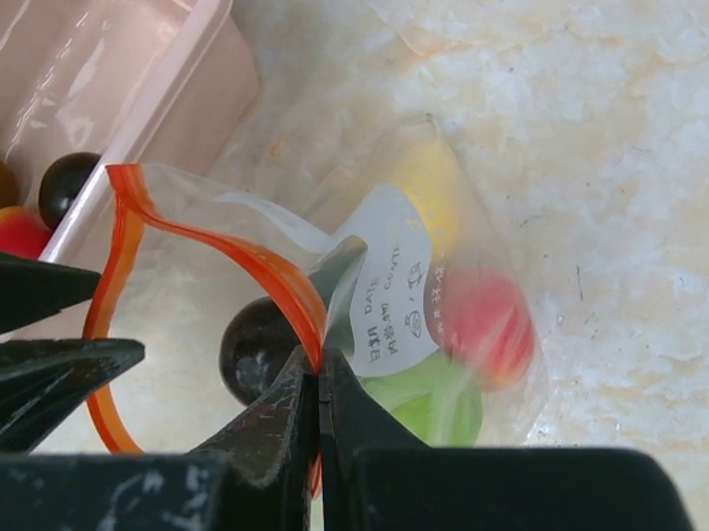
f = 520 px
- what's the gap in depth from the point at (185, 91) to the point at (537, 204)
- Approximately 6.4 centimetres
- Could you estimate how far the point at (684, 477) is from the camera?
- Approximately 35.5 centimetres
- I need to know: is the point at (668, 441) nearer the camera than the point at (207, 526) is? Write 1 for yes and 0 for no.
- 0
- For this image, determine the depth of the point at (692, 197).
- Approximately 35.8 centimetres
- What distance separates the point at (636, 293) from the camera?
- Approximately 36.1 centimetres
